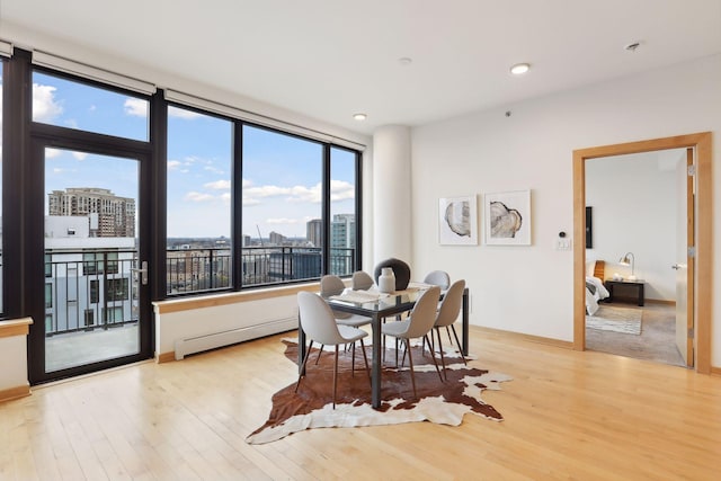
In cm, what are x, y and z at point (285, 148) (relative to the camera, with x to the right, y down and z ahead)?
(-104, -129, 496)

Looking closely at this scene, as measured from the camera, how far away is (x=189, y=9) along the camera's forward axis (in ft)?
8.34

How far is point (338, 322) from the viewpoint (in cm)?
319

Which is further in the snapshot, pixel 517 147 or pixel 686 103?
pixel 517 147

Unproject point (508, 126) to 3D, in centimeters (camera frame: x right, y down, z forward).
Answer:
(182, -140, 439)

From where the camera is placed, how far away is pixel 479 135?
15.3ft

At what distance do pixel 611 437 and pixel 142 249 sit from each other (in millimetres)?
4064

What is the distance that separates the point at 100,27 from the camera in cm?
277

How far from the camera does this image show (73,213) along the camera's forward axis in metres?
3.14

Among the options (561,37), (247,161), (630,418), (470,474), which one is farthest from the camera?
(247,161)

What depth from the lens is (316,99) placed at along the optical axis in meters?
4.26

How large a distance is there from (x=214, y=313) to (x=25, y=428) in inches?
68.6

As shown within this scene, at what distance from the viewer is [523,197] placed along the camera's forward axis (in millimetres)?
4281

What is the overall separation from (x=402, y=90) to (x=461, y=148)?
4.26 ft

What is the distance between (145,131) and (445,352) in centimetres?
376

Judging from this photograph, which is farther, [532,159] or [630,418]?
[532,159]

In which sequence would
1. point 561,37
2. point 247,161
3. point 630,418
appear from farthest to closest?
point 247,161, point 561,37, point 630,418

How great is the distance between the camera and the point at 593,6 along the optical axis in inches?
97.8

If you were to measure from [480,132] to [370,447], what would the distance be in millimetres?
3948

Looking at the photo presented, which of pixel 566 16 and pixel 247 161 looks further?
pixel 247 161

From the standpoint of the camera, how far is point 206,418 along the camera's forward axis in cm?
243

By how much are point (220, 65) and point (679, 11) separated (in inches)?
146

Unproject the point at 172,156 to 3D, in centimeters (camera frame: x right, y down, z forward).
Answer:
(-196, -88, 372)
